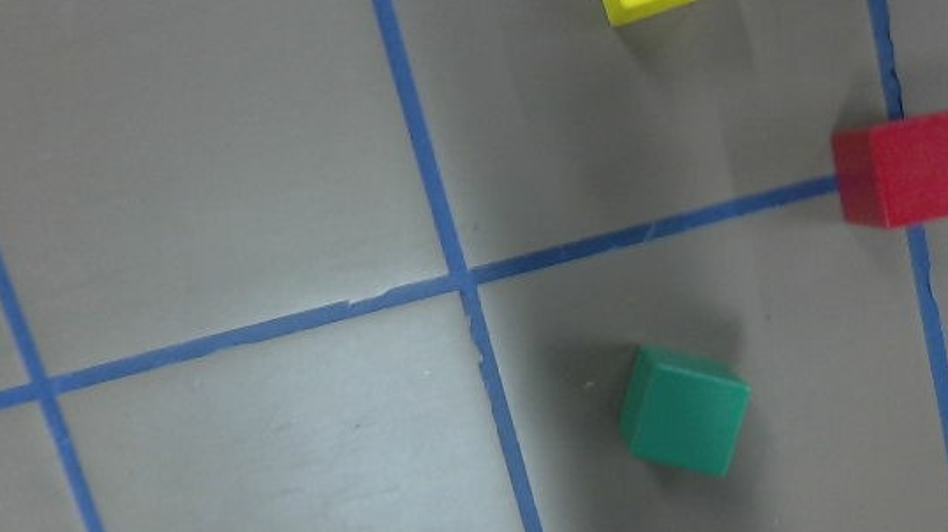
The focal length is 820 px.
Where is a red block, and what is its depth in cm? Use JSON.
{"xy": [908, 173], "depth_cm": 38.2}
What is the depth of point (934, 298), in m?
0.44
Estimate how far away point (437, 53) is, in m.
0.42
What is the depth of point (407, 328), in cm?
44.3
